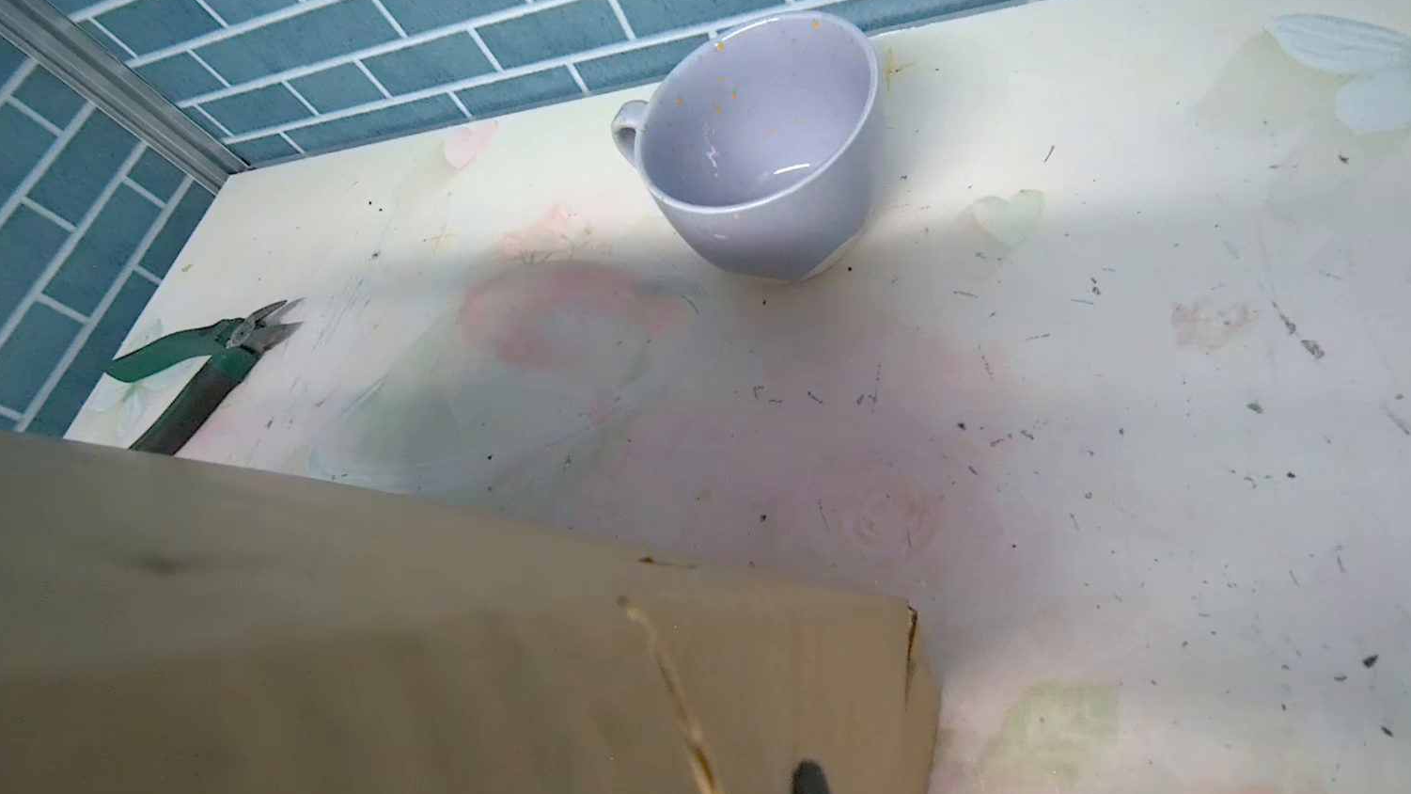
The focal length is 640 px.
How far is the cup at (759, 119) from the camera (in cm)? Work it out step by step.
True span: about 12.8 cm
Opposite edges: (702, 45), (853, 241)
Span in the image = sqrt((853 - 702)^2 + (241 - 45)^2) = 247 px
Distance from the camera = focal length * true span / span in the image = 640 * 12.8 / 247 = 33.2 cm
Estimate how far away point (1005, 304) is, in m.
0.301
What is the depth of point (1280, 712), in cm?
20.5
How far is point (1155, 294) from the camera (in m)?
0.279
